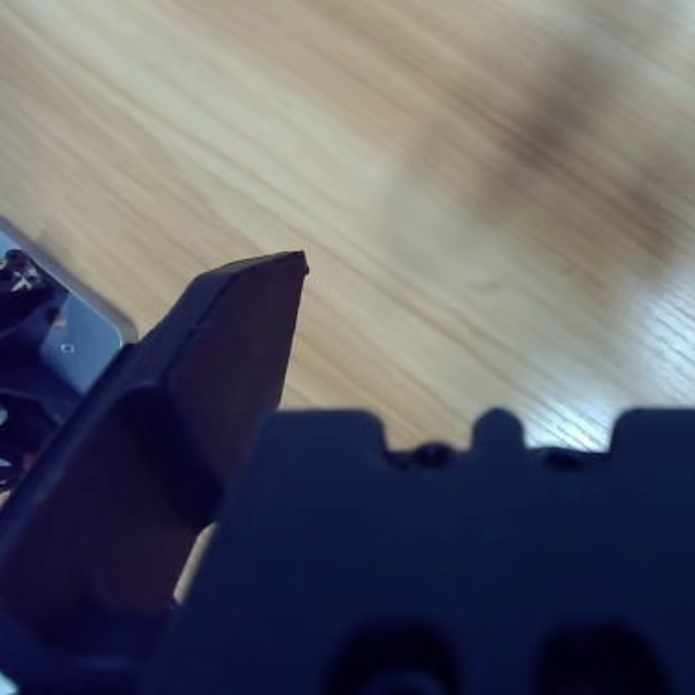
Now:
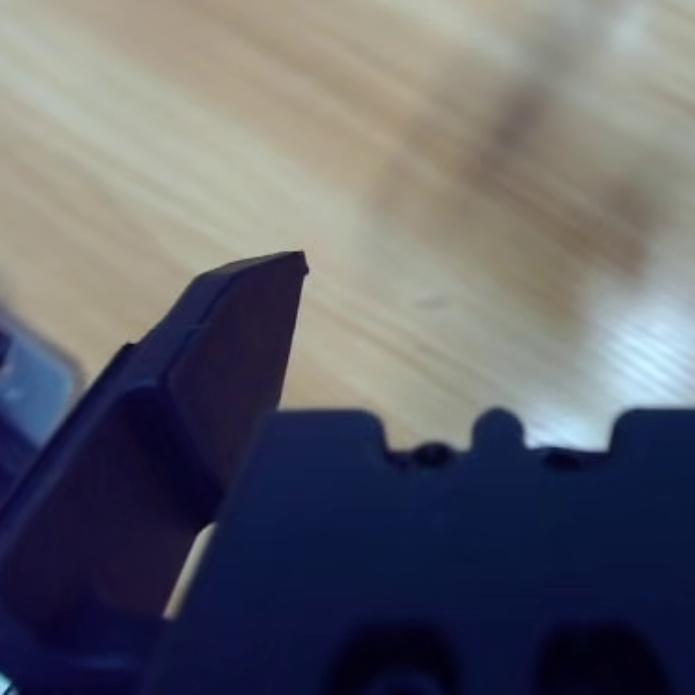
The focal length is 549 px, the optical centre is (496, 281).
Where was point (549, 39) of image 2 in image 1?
[624, 16]
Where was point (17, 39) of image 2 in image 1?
out of view
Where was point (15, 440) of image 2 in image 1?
[67, 393]
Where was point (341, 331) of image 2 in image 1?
[389, 307]
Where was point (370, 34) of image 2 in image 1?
[436, 3]
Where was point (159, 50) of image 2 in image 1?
[221, 11]
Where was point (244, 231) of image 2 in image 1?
[298, 201]
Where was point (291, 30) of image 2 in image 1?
out of view
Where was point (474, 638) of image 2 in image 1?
on the gripper
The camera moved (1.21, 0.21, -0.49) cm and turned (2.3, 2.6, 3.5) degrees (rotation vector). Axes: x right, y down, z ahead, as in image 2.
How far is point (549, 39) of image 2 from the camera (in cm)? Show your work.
In image 1: (624, 16)
Lens distortion: small
Corrected for the turn = (624, 16) rotated by (-2.3, -2.6, -3.5) degrees = (581, 39)
Shift in x = 581 - 549 = 32 px
Pixels from centre = 581 - 496 = 85 px
Depth = (focal length * move right - pixels from centre * move ahead) / shift = (549 * 1.21 - 85 * (-0.49)) / 32 = (664.29 - (-41.65)) / 32 = 705.94 / 32 = 22.1 cm
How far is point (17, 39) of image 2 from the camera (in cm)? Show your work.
In image 1: out of view, so can't triangulate
Estimated depth ≈ 25.7 cm
